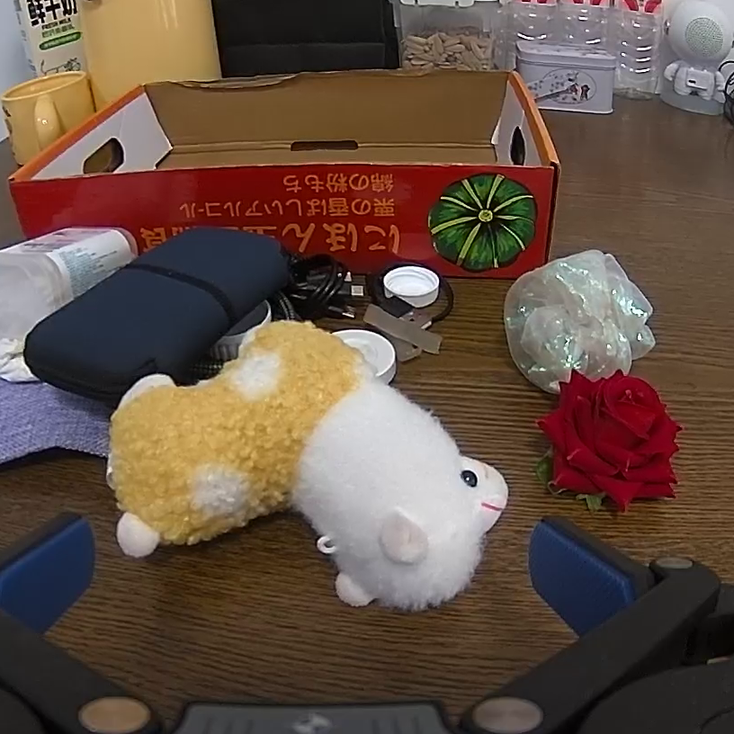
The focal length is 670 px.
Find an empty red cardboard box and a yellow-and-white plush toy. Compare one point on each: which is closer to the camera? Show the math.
Empty red cardboard box: at (278, 216), depth ≈ 37.1 cm
Yellow-and-white plush toy: at (306, 439), depth ≈ 22.2 cm
Depths: 22.2 < 37.1
Answer: yellow-and-white plush toy
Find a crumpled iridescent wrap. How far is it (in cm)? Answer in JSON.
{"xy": [577, 319], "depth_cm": 26.5}
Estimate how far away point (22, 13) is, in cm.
64.9
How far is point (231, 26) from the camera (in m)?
0.695
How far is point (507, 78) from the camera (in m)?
0.501
